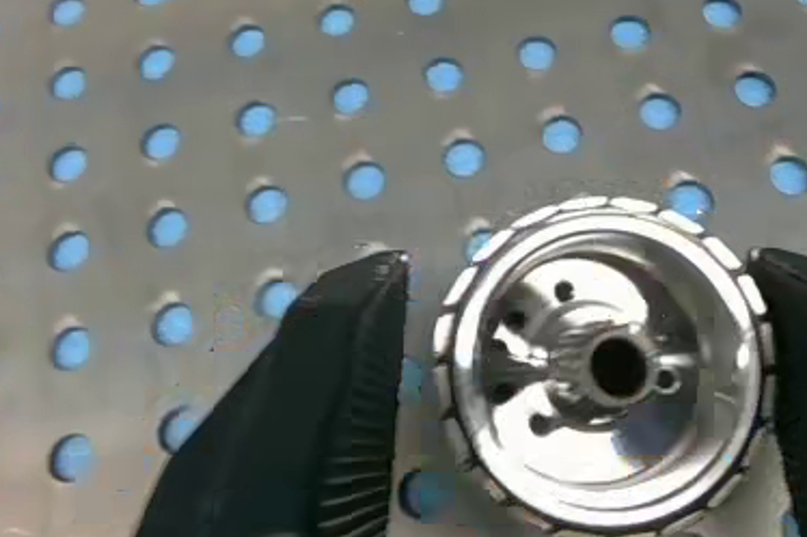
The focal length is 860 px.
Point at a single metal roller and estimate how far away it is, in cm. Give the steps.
Pixel: (605, 372)
Opposite edges: (576, 198), (635, 532)
Apparent span = √((635 − 576)² + (532 − 198)²) = 339 px
Real span ≈ 3.7 cm
Depth = focal length × real span ÷ apparent span = 860 × 3.7 ÷ 339 = 9.4 cm
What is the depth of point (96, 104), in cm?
14.8
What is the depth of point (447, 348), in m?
0.10
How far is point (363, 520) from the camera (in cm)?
8.4
